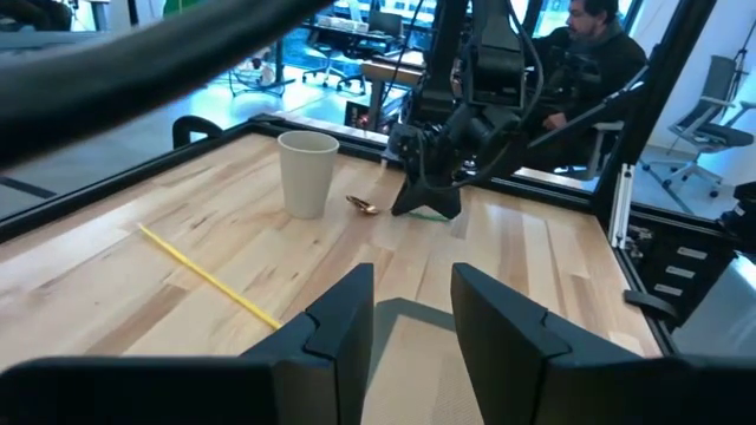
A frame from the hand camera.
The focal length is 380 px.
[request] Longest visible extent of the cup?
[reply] roughly 13.1 cm
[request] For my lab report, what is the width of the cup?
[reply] roughly 6.9 cm
